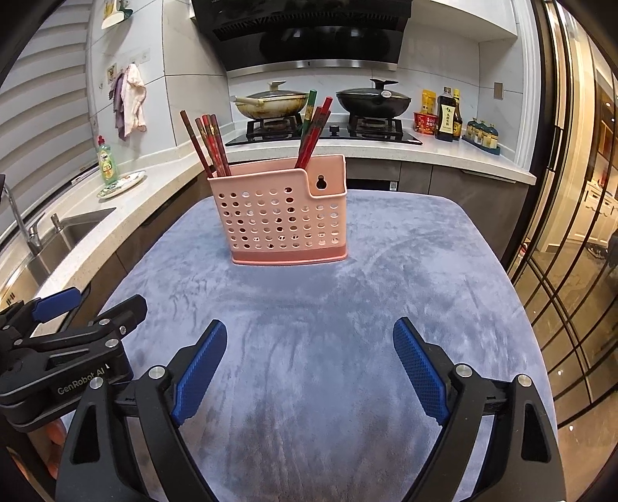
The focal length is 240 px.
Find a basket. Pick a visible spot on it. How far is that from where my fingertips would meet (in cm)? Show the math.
Where the fingertips would meet: pixel (312, 325), depth ≈ 12.9 cm
Basket: pixel (280, 213), depth ≈ 31.3 cm
Ahead = object depth - fingertip depth = 31.3 - 12.9 = 18.4 cm
Right of the fingertips ≈ -4.2 cm
Down from the fingertips ≈ -9.8 cm
Straight-line distance = √(ahead² + right² + down²) = √(18.4² + (-4.2)² + (-9.8)²) = 21.3 cm
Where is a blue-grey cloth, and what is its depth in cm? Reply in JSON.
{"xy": [309, 410], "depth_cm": 19.8}
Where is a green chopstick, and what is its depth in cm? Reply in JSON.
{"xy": [312, 93], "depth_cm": 22.9}
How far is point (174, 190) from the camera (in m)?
0.591
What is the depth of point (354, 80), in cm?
99.5
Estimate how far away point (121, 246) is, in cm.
41.8
